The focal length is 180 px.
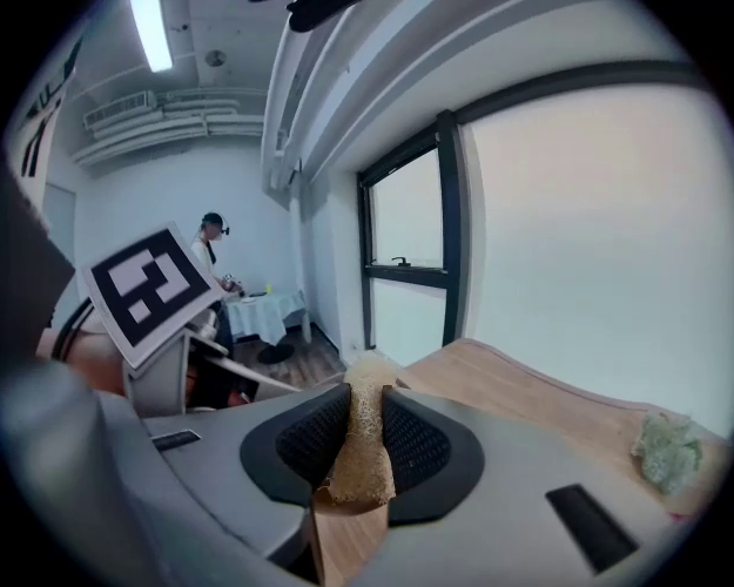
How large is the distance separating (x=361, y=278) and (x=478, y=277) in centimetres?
100.0

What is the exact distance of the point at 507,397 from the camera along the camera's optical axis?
0.282 meters

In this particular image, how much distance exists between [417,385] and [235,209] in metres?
2.469

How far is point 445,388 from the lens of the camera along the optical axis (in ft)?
1.139

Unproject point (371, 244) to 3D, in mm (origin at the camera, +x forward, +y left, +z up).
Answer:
(1505, -40, 424)

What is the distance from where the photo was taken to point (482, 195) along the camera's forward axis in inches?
27.30

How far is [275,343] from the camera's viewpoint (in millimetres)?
1442

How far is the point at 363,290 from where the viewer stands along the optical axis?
160.5cm

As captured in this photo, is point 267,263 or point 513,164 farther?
point 267,263

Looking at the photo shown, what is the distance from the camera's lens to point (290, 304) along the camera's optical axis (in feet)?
5.081

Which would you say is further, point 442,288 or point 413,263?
point 413,263

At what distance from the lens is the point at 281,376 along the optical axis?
4.817 ft

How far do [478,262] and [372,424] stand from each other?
0.912 m

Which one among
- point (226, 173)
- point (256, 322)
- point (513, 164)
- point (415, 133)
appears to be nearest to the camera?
point (513, 164)

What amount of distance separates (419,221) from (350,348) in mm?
1255

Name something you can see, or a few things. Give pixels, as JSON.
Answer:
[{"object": "scrubber", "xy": [363, 459]}]

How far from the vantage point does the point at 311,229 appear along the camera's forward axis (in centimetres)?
194.8

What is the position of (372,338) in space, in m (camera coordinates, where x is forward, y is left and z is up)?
(1.712, -0.057, -0.446)
